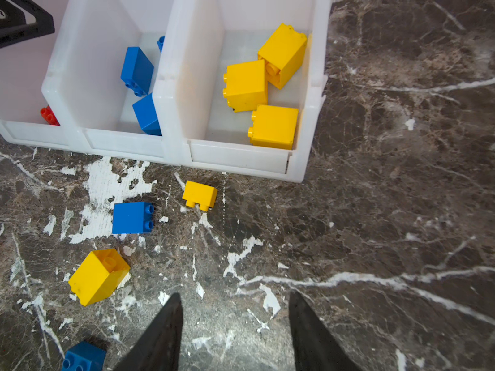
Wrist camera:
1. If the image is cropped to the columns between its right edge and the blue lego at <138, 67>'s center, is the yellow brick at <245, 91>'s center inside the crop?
yes
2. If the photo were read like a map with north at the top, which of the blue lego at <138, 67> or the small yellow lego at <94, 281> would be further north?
the blue lego
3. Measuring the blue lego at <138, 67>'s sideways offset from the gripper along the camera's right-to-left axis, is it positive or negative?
positive
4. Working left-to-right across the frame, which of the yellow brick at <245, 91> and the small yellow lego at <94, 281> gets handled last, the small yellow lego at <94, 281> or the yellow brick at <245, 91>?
the yellow brick
